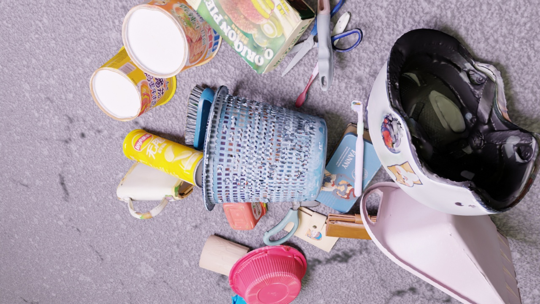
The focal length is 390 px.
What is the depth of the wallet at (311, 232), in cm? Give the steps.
Opposite edges: (287, 223), (333, 246)
True size parallel to the image plane: about 11.4 cm
Size in pixels = sqrt((333 - 287)^2 + (246 - 223)^2) = 51 px
Depth = focal length * true size / size in pixels = 390 * 11.4 / 51 = 87.2 cm
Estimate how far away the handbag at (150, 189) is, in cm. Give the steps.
Opposite edges: (129, 168), (188, 195)
True size parallel to the image plane: about 14.2 cm
Size in pixels = sqrt((188 - 129)^2 + (195 - 168)^2) = 65 px
Depth = focal length * true size / size in pixels = 390 * 14.2 / 65 = 85.2 cm
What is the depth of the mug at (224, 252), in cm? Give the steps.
Opposite edges: (207, 239), (246, 253)
True size parallel to the image plane: about 10.7 cm
Size in pixels = sqrt((246 - 207)^2 + (253 - 239)^2) = 41 px
Depth = focal length * true size / size in pixels = 390 * 10.7 / 41 = 101.8 cm
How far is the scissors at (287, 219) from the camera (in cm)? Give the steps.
Opposite edges: (307, 200), (267, 245)
True size parallel to the image plane: about 12.9 cm
Size in pixels = sqrt((307 - 267)^2 + (245 - 200)^2) = 60 px
Depth = focal length * true size / size in pixels = 390 * 12.9 / 60 = 83.8 cm
